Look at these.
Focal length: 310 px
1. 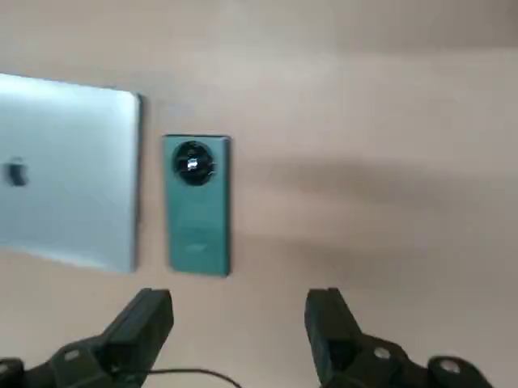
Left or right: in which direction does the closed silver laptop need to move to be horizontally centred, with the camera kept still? right
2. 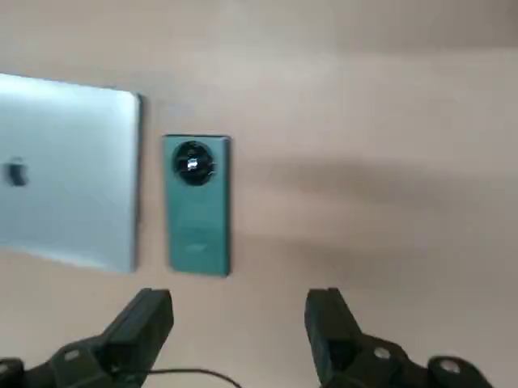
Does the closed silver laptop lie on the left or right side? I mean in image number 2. left
